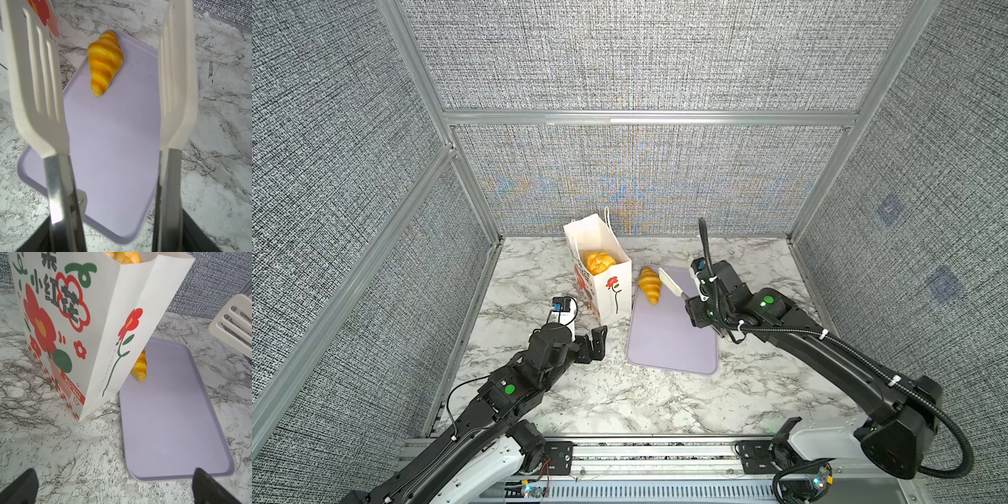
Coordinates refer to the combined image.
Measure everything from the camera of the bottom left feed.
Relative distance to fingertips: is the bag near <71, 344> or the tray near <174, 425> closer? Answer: The bag
